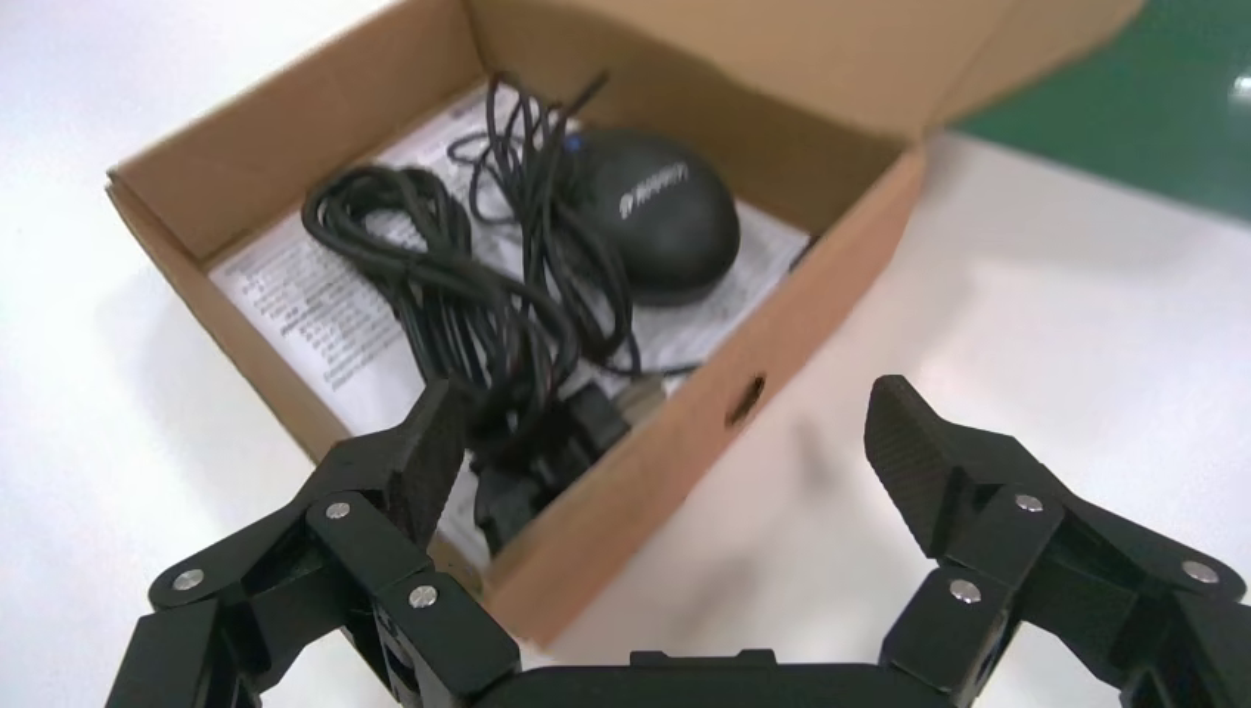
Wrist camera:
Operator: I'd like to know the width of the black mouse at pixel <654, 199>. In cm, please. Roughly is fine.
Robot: It measures about 5 cm.
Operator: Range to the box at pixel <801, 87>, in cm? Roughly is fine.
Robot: 22 cm.
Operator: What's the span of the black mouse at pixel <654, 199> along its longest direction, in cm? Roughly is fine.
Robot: Somewhere around 7 cm.
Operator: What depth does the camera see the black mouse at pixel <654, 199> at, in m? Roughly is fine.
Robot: The camera is 0.22 m from the black mouse at pixel <654, 199>.
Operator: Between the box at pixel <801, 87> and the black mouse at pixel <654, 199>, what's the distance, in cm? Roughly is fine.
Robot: Just about 6 cm.
